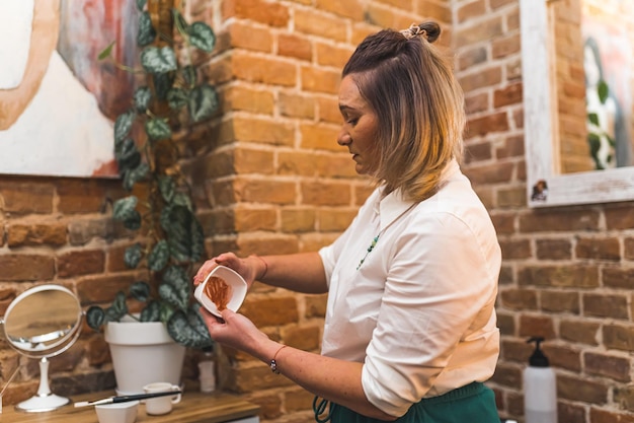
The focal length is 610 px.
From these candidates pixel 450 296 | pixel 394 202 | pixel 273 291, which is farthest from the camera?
pixel 273 291

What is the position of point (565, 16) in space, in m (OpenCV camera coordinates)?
(0.83, -0.65, 2.04)

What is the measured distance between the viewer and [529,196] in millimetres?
2100

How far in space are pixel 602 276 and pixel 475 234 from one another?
95 cm

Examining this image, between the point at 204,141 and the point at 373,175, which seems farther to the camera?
the point at 204,141

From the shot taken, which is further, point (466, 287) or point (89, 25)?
point (89, 25)

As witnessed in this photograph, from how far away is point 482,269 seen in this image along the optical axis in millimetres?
1167

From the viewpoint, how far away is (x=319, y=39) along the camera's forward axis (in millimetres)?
2059

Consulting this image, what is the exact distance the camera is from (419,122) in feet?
4.05

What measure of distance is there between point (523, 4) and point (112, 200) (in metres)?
1.54

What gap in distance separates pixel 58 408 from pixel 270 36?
1.26m

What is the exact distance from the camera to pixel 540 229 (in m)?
2.10

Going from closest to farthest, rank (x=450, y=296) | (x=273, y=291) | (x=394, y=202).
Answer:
(x=450, y=296) < (x=394, y=202) < (x=273, y=291)

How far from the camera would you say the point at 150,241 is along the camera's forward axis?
194 centimetres

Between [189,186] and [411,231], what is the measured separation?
1057mm

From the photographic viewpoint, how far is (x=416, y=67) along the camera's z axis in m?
1.27

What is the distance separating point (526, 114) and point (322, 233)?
2.68ft

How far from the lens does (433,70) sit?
1271 mm

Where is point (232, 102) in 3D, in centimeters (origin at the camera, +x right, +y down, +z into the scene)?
(-26, -33, 186)

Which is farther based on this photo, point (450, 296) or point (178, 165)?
point (178, 165)

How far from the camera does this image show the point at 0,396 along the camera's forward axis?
63.5 inches

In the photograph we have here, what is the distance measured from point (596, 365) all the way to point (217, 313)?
4.06 ft

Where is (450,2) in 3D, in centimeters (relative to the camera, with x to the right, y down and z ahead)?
(54, -84, 247)
